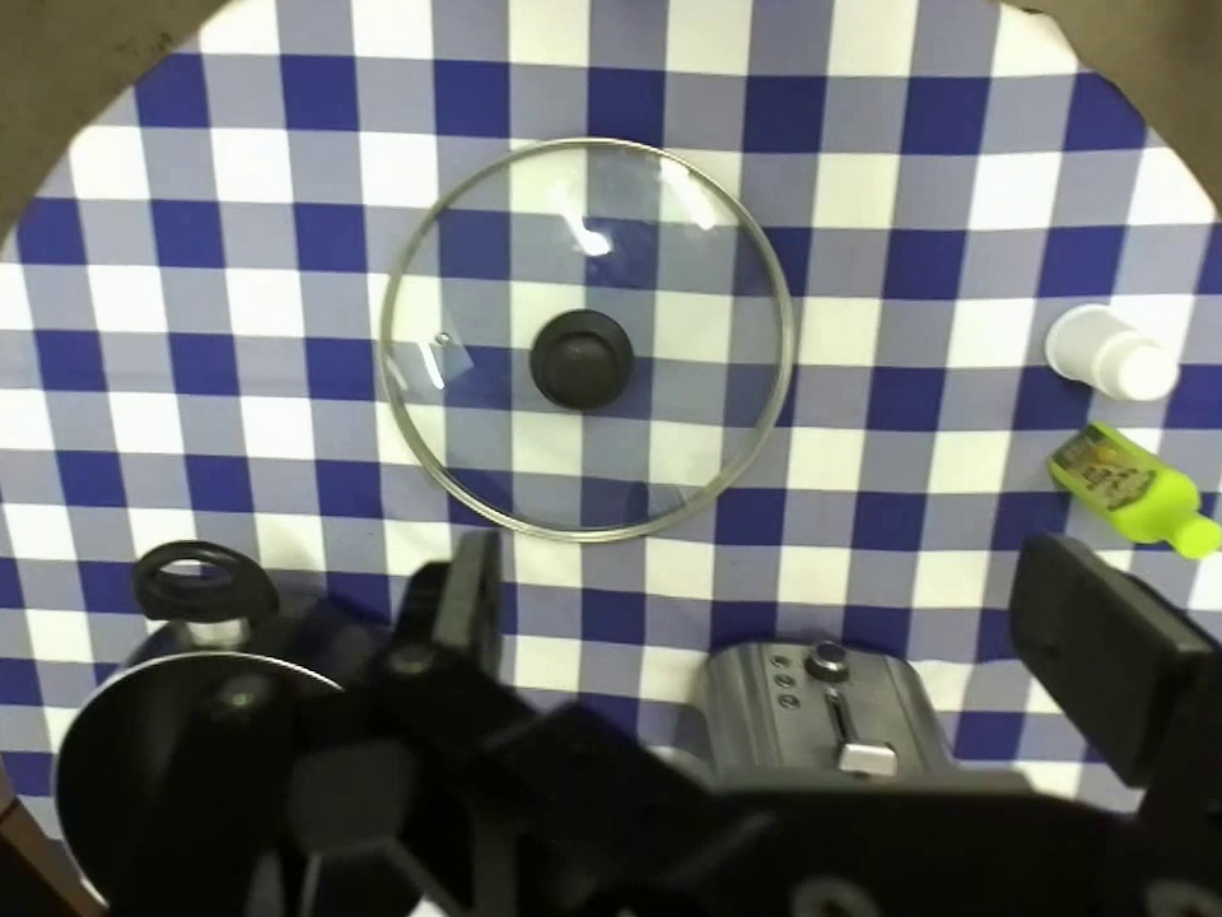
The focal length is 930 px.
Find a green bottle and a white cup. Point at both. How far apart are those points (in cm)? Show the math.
Green bottle: at (1111, 473), depth ≈ 51.8 cm
White cup: at (1105, 354), depth ≈ 49.6 cm
Offset in the image plane ≈ 6.5 cm
Depth offset = 51.8 − 49.6 = 2.2 cm
Total distance = √(offset in the image plane² + depth offset²) = √(6.5² + 2.2²) = 6.9 cm
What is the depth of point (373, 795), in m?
0.11
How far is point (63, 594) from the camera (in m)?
0.67
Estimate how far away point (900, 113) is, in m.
0.52
